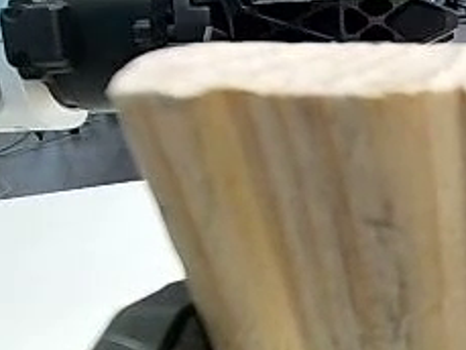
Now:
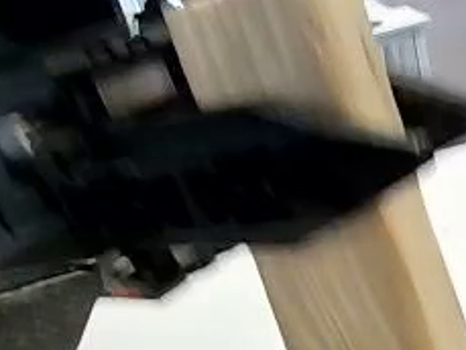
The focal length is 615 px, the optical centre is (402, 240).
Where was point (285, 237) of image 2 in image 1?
moved
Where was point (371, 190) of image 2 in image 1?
moved
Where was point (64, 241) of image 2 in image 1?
hidden
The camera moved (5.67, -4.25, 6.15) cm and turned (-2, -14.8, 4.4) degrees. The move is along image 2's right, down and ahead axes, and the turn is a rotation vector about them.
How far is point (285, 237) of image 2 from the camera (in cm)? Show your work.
Match in image 1: it moved, so can't triangulate
Depth by eye ≈ 11.5 cm
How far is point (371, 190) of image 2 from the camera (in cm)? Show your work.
Match in image 1: it moved, so can't triangulate
Depth by eye ≈ 10.6 cm
